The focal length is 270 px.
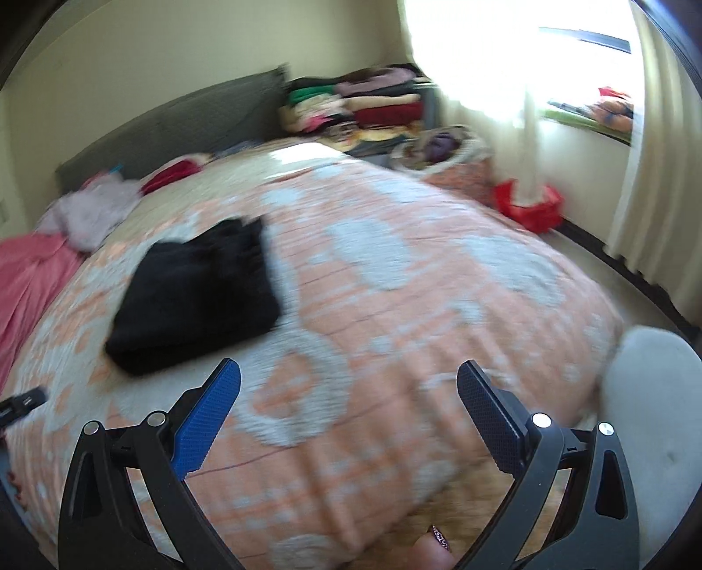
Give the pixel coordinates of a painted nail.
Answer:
(442,542)

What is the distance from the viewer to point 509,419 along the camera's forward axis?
0.064 meters

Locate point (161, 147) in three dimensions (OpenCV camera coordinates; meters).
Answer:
(-1.427, -1.070, 1.471)

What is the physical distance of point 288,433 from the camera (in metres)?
0.175

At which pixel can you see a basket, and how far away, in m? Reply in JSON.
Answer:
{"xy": [443, 154], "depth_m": 1.287}

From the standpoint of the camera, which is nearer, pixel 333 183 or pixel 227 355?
pixel 227 355

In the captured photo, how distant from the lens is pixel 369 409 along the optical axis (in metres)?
0.181

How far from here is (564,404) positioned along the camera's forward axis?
15.1 cm

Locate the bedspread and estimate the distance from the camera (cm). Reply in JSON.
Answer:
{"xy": [417, 307], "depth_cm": 24.9}

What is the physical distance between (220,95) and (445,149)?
1.675m

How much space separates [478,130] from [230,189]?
1.455 metres

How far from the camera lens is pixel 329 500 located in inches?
5.30

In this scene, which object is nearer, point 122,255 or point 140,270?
point 140,270

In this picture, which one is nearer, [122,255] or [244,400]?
[244,400]

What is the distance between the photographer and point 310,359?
0.714 feet

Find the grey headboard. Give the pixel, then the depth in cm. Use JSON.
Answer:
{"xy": [176, 127], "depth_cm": 145.9}

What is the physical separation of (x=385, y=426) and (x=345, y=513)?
6.9 centimetres

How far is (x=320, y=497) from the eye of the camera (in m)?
0.136

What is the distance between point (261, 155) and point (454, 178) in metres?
1.014

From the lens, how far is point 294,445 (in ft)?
0.550

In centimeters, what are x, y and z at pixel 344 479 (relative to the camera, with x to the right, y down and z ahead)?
(-0.3, 12.7, 14.6)
